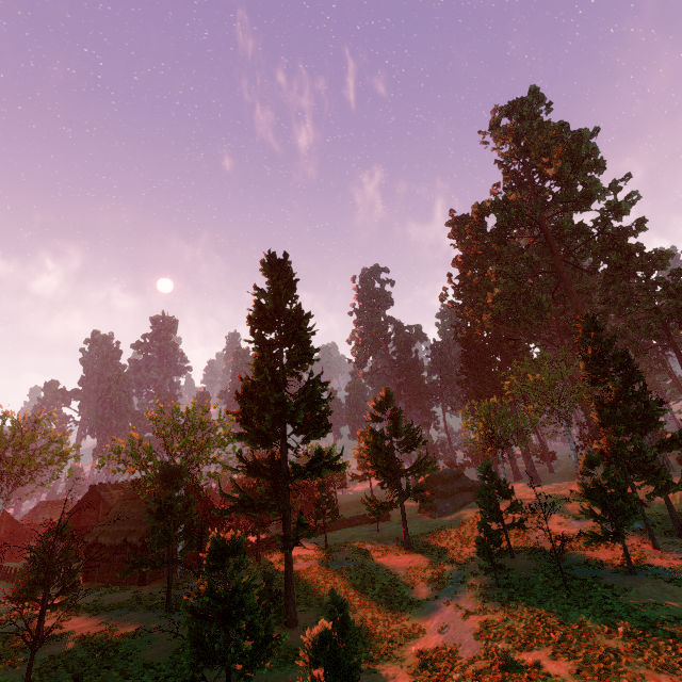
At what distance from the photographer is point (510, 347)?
59.2 metres

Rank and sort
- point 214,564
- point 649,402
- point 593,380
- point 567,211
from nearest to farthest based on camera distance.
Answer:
point 214,564 < point 649,402 < point 593,380 < point 567,211

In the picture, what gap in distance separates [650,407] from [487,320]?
2219 centimetres

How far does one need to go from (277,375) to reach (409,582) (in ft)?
58.1

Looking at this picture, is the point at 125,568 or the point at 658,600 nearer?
the point at 658,600

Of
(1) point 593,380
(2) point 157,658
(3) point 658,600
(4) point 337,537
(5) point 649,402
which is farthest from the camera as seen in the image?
(4) point 337,537

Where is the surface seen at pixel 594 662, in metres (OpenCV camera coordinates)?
(8.90, 11.30, 11.99)

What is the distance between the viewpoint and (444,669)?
14.0 metres

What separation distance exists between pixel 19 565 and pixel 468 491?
49454 mm

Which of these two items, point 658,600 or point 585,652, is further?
point 658,600

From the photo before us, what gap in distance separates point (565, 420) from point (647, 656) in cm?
3589

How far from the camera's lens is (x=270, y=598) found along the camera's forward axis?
58.2 feet

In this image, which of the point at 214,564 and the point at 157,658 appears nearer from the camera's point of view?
the point at 214,564

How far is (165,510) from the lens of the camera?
2228 cm

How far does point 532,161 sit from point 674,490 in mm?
41938

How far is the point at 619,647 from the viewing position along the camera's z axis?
12.7 m

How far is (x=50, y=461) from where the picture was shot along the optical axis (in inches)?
1419

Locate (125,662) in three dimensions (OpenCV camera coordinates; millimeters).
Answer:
(-10105, 15046, 15969)

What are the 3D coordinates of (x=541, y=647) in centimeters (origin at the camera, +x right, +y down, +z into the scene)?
(799, 1219, 1356)

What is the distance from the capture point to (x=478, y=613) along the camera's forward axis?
17.5 metres

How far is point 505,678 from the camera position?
1204cm

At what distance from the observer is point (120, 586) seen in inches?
1069

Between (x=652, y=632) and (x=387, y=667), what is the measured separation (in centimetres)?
1074
